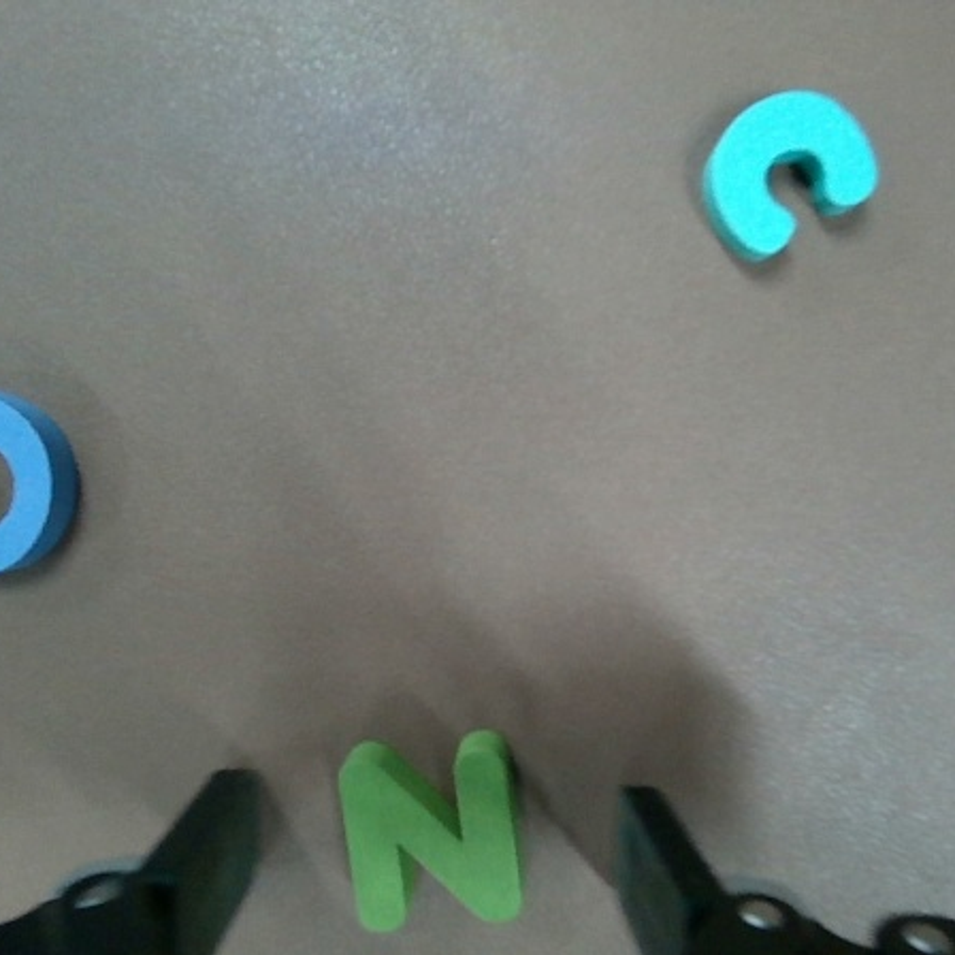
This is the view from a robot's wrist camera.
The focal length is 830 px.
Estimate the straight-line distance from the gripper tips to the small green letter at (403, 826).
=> 1 inch
